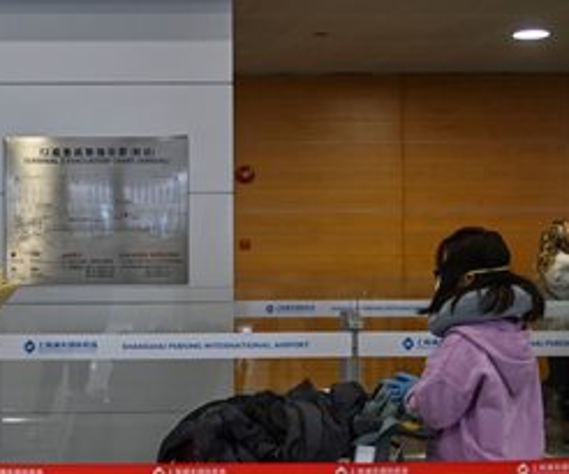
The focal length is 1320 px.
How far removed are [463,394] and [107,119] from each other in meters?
3.11

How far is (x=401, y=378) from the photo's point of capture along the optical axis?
3671mm

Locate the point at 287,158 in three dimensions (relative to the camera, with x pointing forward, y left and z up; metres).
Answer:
(10.29, -0.03, 0.61)

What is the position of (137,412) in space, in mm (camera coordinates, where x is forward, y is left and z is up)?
(4999, 561, -671)

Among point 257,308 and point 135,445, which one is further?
point 257,308

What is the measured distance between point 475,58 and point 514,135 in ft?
3.67

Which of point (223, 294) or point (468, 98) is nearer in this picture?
point (223, 294)

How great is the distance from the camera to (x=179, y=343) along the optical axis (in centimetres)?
487

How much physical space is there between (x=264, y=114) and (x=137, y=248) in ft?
14.1

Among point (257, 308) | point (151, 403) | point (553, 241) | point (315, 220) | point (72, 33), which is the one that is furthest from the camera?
point (315, 220)

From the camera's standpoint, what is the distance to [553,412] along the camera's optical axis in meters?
5.62

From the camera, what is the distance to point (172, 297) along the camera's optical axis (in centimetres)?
562

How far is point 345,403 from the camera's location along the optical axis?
3.62 metres

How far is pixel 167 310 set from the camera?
16.5 ft

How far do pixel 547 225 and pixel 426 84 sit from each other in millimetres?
1442

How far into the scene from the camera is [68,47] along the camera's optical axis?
6071mm

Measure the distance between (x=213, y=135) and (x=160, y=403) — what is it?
159 centimetres

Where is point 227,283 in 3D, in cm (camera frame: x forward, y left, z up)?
(614, 27, -22)

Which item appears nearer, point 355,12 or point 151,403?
point 151,403

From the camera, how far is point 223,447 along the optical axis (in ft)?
11.3

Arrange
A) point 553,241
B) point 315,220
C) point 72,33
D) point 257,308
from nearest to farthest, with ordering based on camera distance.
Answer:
point 72,33, point 257,308, point 553,241, point 315,220

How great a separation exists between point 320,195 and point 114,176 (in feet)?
14.2

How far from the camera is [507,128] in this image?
10333 millimetres
